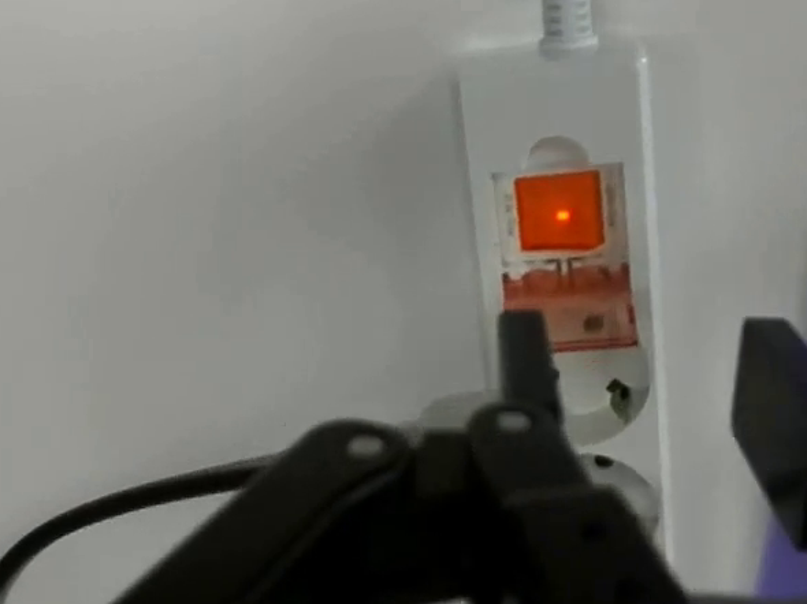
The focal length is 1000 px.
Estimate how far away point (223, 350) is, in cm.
31.8
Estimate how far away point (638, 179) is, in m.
0.25
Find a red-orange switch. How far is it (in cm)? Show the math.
Position in the image: (561, 226)
Edges: (518, 217), (601, 210)
Span in the image = √((601 − 518)² + (217 − 210)²) = 83 px
Real span ≈ 2.1 cm
Depth = focal length × real span ÷ span in the image = 1000 × 2.1 ÷ 83 = 25.3 cm
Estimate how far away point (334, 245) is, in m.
0.30
